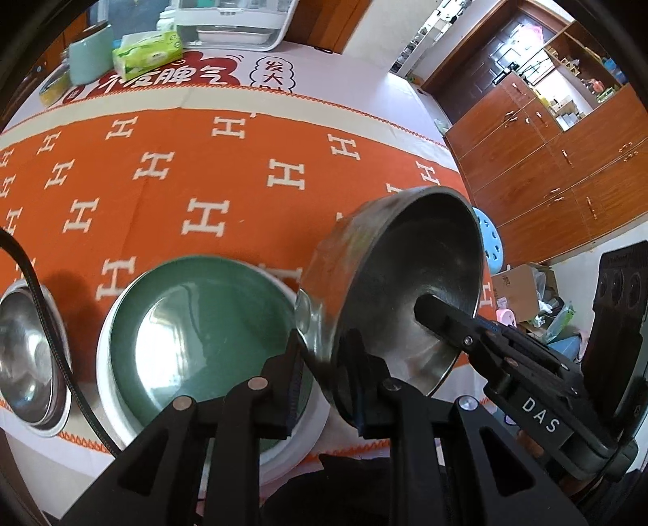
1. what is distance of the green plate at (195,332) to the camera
Roughly 7.0 inches.
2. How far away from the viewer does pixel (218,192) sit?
That's 10.1 inches.
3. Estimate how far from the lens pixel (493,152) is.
Its depth is about 54.5 inches.
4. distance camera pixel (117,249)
That's 7.7 inches.
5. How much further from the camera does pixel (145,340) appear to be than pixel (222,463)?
Estimated 4.7 inches.
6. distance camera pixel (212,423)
Roughly 2.4 inches from the viewpoint.
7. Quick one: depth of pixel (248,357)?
7.4 inches.
